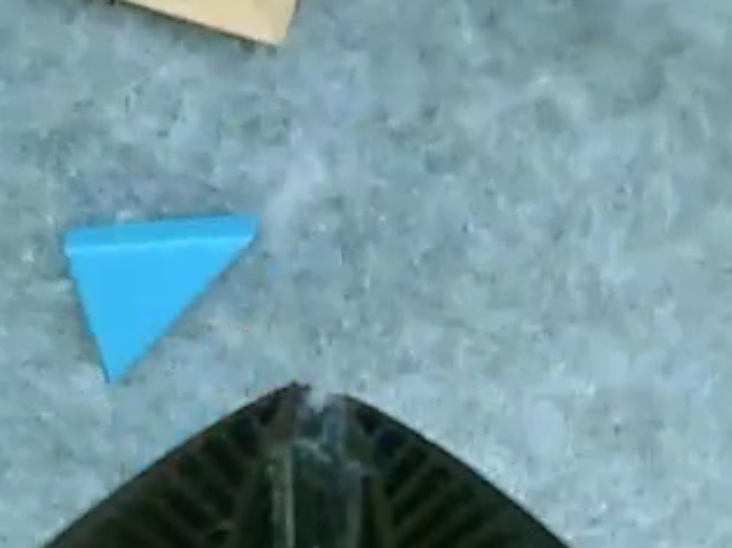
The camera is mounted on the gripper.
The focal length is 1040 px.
Looking through the camera, the point at (500, 400) is about 21.1 cm away.
The light blue triangle near (147, 279) is at a depth of 18.9 cm.
Along the camera's viewing axis, the point at (421, 342) is 20.4 cm out.
Judging by eye, the point at (303, 449) is 11.2 cm from the camera.
The point at (303, 449) and the light blue triangle near (147, 279) are 8.6 cm apart.
